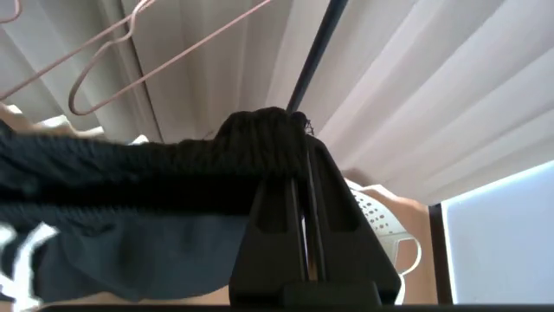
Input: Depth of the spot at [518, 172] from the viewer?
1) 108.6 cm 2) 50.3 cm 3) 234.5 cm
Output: 1)
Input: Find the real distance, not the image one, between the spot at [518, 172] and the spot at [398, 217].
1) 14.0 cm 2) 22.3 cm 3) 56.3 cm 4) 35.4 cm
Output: 3)
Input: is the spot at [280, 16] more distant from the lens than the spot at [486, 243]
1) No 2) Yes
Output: 1)
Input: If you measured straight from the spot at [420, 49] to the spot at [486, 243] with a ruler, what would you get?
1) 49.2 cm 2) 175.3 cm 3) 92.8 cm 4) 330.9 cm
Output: 3)
